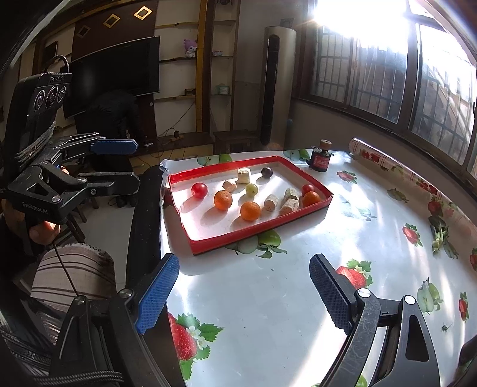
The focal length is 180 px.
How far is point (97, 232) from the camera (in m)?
1.188
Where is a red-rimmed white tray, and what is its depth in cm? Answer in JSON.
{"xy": [209, 227], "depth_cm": 29.9}
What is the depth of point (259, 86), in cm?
183.5
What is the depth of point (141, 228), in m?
0.277
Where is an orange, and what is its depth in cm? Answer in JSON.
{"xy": [222, 199], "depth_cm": 31.8}
